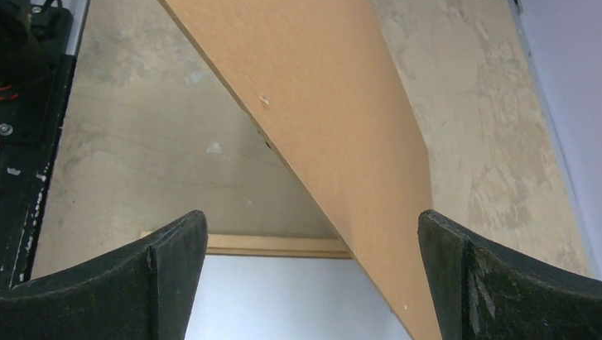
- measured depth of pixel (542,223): 0.500 metres
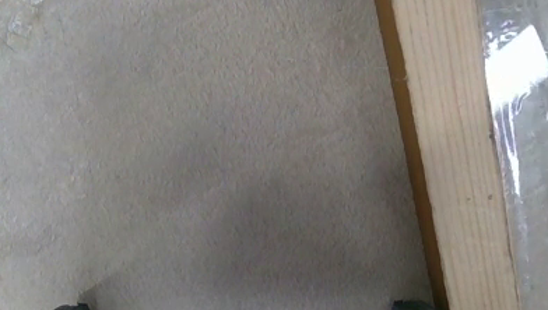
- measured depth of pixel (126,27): 0.129 metres
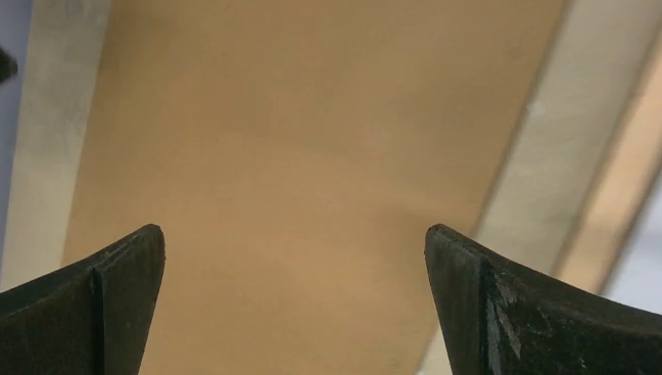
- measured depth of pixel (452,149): 0.232 metres
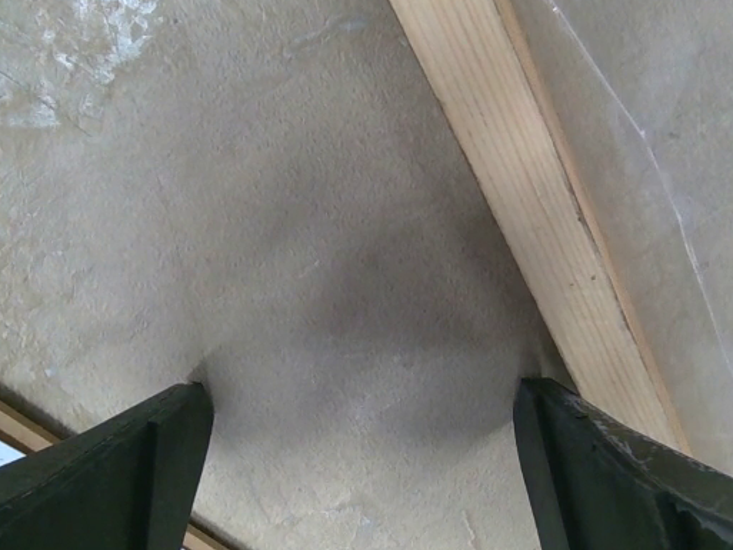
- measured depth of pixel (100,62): 0.121 metres
